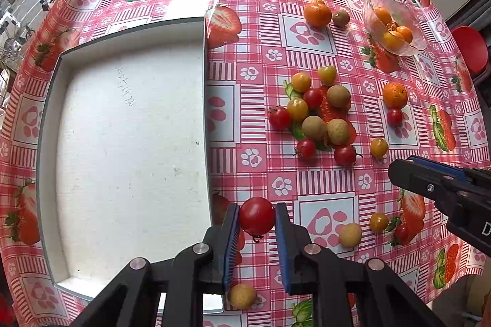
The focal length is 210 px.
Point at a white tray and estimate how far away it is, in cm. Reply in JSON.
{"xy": [123, 190], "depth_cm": 16.6}
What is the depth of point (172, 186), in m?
0.171
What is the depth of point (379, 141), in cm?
19.3
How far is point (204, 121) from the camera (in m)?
0.176
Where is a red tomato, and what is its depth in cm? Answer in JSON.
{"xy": [256, 213], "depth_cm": 10.7}
